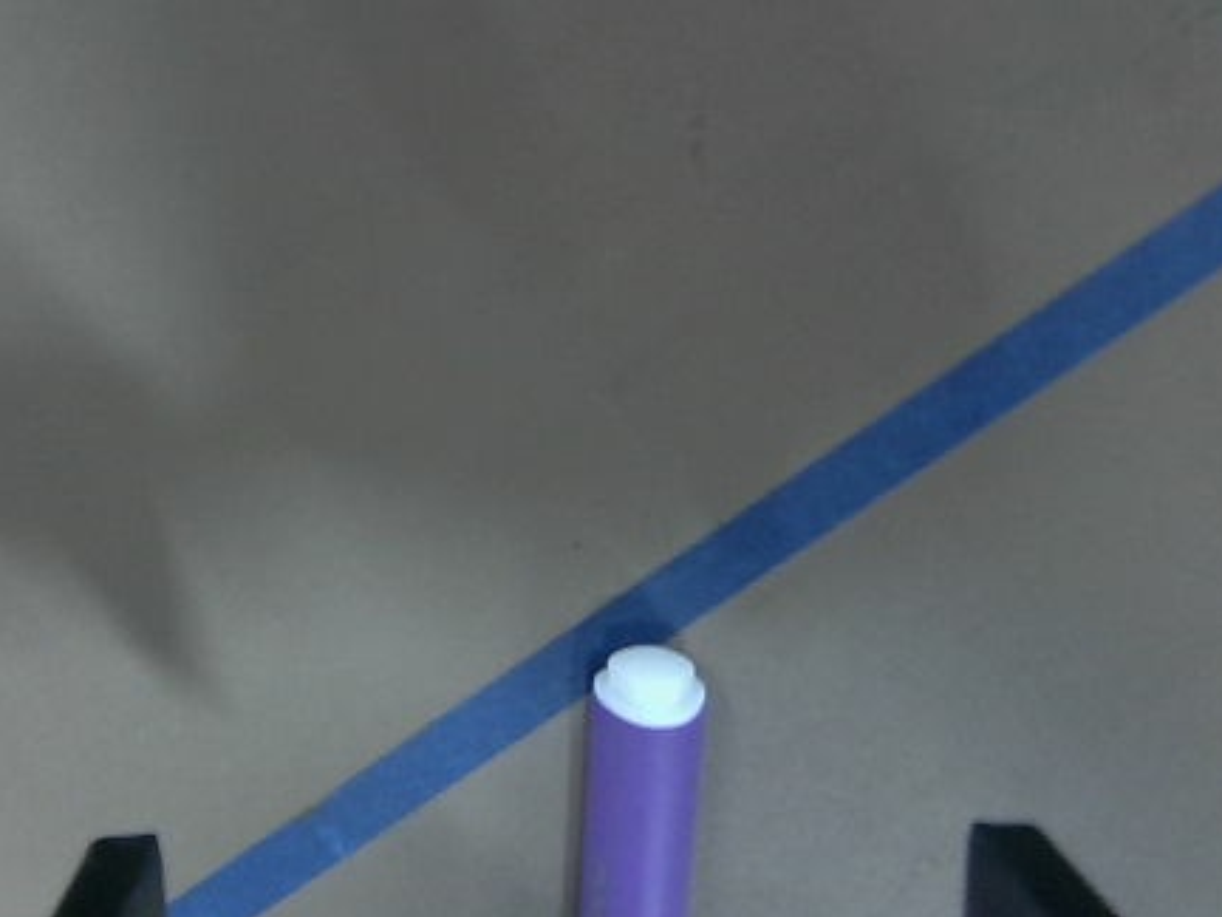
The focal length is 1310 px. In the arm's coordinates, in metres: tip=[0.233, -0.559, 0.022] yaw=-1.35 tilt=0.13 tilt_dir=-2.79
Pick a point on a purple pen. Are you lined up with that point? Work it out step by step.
Purple pen: pixel (646, 748)
Going straight down, the gripper lands at: (538, 738)
Gap right in the picture: about 0.013 m
Gap up in the picture: about 0.005 m
Picture right, in the arm's axes = (cos(yaw), sin(yaw)) = (cos(-1.35), sin(-1.35)) = (0.219, -0.976)
Picture up, in the arm's axes = (-sin(yaw), cos(yaw)) = (0.976, 0.219)
Move = gap right * picture right + gap up * picture up = 0.013 * (0.219, -0.976) + 0.005 * (0.976, 0.219) = (0.008, -0.012) m
New position = tip + move = (0.233, -0.559) + (0.008, -0.012) = (0.241, -0.571) m
Distance to move = sqrt(0.008^2 + (-0.012)^2) = 0.014 m
Lined up (within 0.02 m)? 0.014 < 0.02, so yes
